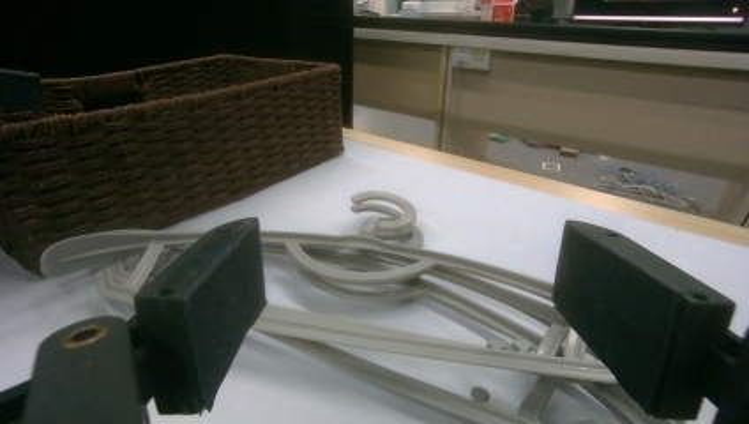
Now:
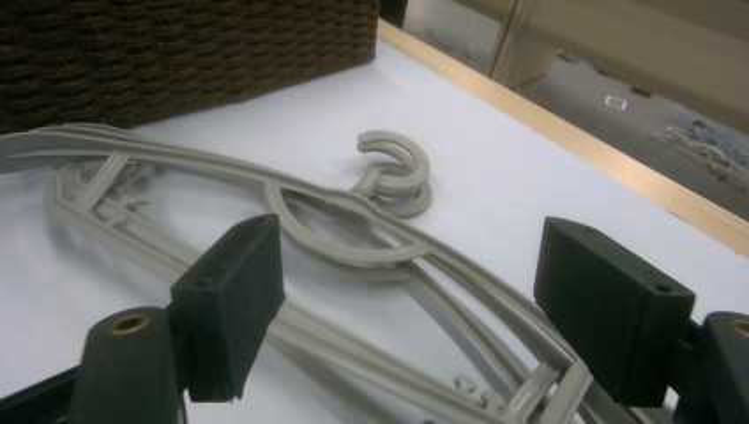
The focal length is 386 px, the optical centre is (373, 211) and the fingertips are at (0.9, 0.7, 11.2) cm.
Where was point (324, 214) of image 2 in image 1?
[338, 260]
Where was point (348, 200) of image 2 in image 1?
[358, 241]
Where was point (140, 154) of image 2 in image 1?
[173, 241]
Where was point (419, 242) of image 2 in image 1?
[424, 258]
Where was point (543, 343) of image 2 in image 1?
[551, 311]
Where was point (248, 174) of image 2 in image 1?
[268, 239]
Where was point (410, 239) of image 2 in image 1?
[416, 258]
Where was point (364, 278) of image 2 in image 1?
[382, 300]
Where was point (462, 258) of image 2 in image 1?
[466, 261]
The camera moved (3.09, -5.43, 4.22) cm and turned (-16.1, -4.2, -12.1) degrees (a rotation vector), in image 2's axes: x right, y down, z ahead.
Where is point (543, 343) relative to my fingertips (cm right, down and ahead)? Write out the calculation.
Match in image 1: (551, 311)
Lens distortion: small
Without the rotation = (551, 311) rotated by (16.1, 4.2, 12.1) degrees = (564, 240)
Disparity in y = 240 − 343 = -103 px
Pixels from centre = 240 − 211 = 29 px
Depth = (focal length × move down − pixels from centre × move ahead) / disparity = (386 × (-5.43) − 29 × 4.22) / (-103) = (-2095.98 − 122.38) / (-103) = -2218.36 / (-103) = 21.5 cm
Right of the camera = (x − centre x) × depth / focal length = (543 − 373) × 21.5 / 386 = 9.5 cm
Down from the camera = (y − centre y) × depth / focal length = (343 − 211) × 21.5 / 386 = 7.4 cm
From the fingertips = (right, down, depth) − fingertips = (9.5, 7.4, 21.5) − (0.9, 0.7, 11.2) = (8.6, 6.7, 10.3) cm
Between the fingers? no
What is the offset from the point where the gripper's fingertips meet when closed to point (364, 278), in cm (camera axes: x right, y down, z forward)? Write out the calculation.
Match in image 1: (382, 300)
Lens distortion: small
Without the rotation = (382, 300) rotated by (16.1, 4.2, 12.1) degrees = (403, 194)
Disparity in y = 194 − 278 = -84 px
Pixels from centre = 194 − 211 = -17 px
Depth = (focal length × move down − pixels from centre × move ahead) / disparity = (386 × (-5.43) − (-17) × 4.22) / (-84) = (-2095.98 − (-71.74)) / (-84) = -2024.24 / (-84) = 24.1 cm
Right of the camera = (x − centre x) × depth / focal length = (364 − 373) × 24.1 / 386 = -0.6 cm
Down from the camera = (y − centre y) × depth / focal length = (278 − 211) × 24.1 / 386 = 4.2 cm
From the fingertips = (right, down, depth) − fingertips = (-0.6, 4.2, 24.1) − (0.9, 0.7, 11.2) = (-1.5, 3.5, 12.9) cm
Between the fingers? no
